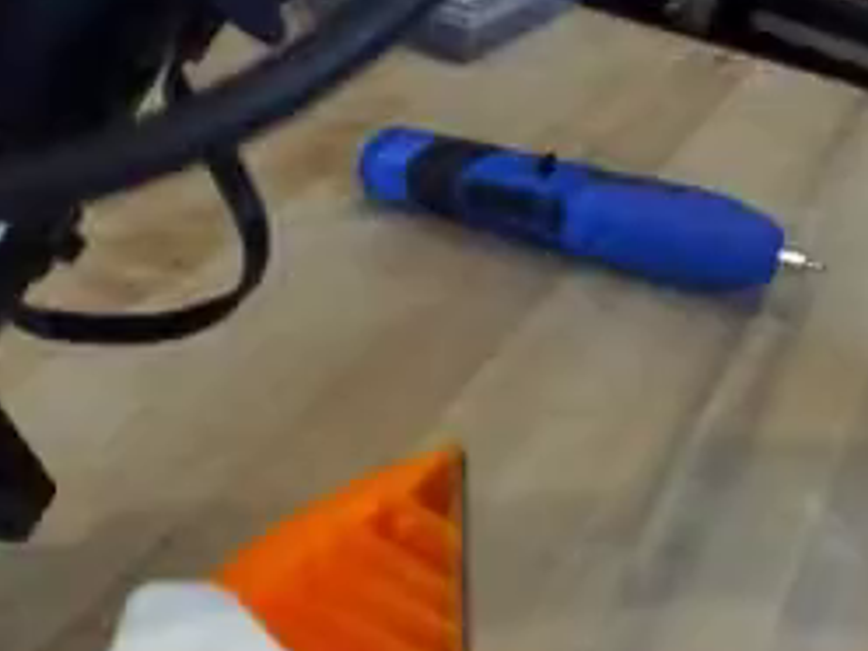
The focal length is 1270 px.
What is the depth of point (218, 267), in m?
0.568
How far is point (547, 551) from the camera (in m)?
0.440
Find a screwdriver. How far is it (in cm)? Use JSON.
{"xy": [677, 232], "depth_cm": 58.9}
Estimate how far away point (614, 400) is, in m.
0.523
